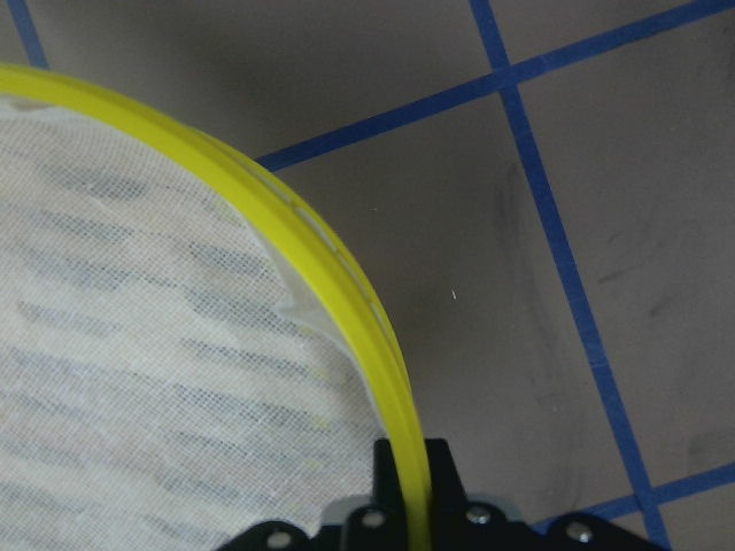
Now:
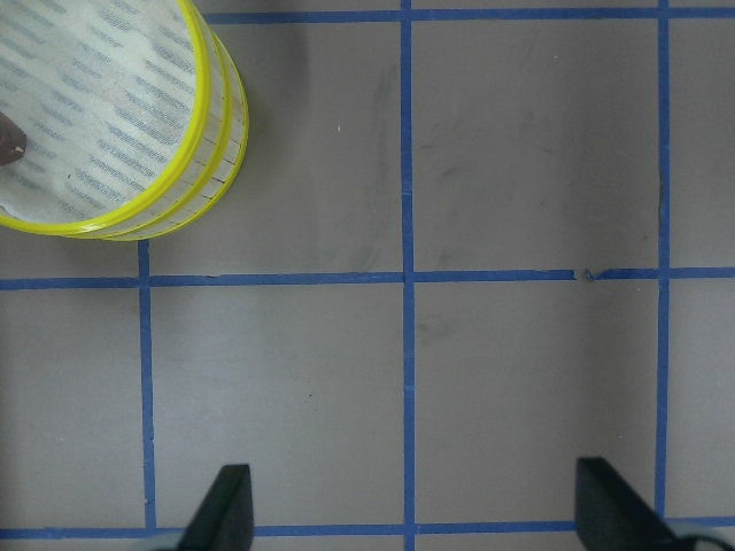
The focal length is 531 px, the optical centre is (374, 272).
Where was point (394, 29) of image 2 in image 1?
[493, 107]
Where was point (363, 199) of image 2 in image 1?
[530, 395]
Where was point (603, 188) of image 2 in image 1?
out of view
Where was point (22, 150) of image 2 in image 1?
out of view
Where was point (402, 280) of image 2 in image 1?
[637, 507]
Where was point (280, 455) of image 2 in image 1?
out of view
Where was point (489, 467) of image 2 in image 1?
out of view
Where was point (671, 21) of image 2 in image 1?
out of view
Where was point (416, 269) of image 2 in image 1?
[654, 482]
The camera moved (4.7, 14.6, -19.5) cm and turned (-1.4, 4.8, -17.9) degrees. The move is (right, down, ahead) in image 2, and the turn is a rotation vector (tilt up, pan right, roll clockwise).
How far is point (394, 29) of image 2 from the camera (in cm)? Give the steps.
Same point in image 1: (493, 107)
Lens distortion: small
Without the rotation = (493, 107) rotated by (1.4, -4.8, 17.9) degrees = (494, 133)
Parallax in y = 133 - 29 = 104 px
Pixels from centre = 133 - 272 = -139 px
Depth = (focal length × move down - pixels from centre × move ahead) / parallax = (531 × 14.6 - (-139) × (-19.5)) / 104 = (7752.6 - 2710.5) / 104 = 5042.1 / 104 = 48.5 cm
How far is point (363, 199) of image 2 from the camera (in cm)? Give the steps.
Same point in image 1: (530, 395)
Lens distortion: small
Without the rotation = (530, 395) rotated by (1.4, -4.8, 17.9) degrees = (441, 414)
Parallax in y = 414 - 199 = 215 px
Pixels from centre = 414 - 272 = 142 px
Depth = (focal length × move down - pixels from centre × move ahead) / parallax = (531 × 14.6 - 142 × (-19.5)) / 215 = (7752.6 - (-2769)) / 215 = 10521.6 / 215 = 48.9 cm
